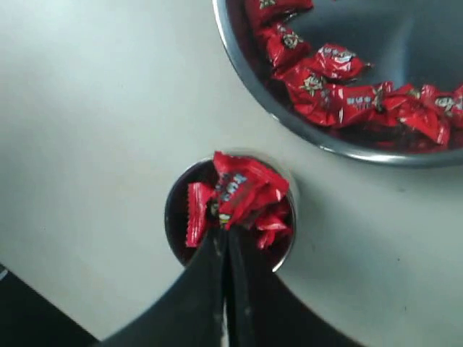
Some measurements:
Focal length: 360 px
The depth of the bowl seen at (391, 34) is 23.5 cm.
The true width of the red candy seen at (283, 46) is 2.2 cm.
